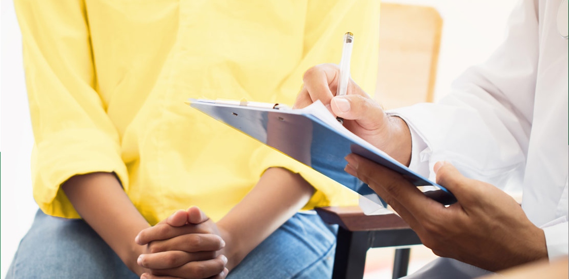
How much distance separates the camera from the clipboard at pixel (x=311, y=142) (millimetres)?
Maybe 619 millimetres.

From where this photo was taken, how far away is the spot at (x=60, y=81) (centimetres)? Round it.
95 centimetres from the camera.

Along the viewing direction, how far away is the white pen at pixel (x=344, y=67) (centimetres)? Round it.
That's 72 centimetres.

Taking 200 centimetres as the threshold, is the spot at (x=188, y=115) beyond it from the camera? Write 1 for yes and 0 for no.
0

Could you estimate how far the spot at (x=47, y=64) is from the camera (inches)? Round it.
Depth: 37 inches.

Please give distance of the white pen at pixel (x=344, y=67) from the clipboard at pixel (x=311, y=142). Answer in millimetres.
Best guess: 143 millimetres.

